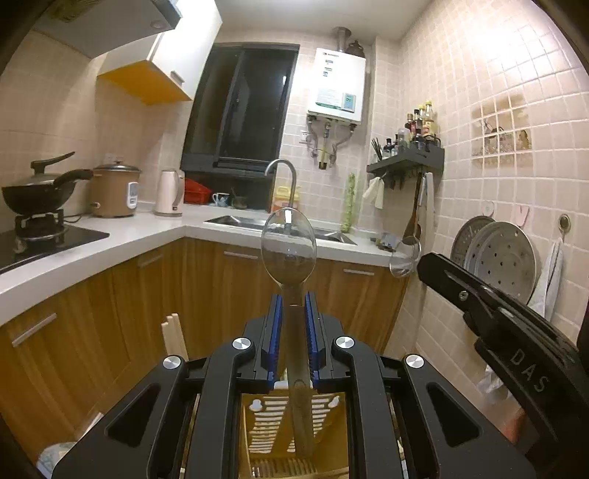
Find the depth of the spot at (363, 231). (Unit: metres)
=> around 1.355 metres
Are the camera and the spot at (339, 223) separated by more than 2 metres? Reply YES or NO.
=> NO
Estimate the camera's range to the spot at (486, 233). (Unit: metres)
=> around 0.476 metres
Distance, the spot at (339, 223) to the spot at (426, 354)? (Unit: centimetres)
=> around 99.6 centimetres
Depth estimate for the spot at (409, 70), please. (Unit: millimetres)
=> around 974 millimetres
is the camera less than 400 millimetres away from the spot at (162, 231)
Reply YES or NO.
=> NO
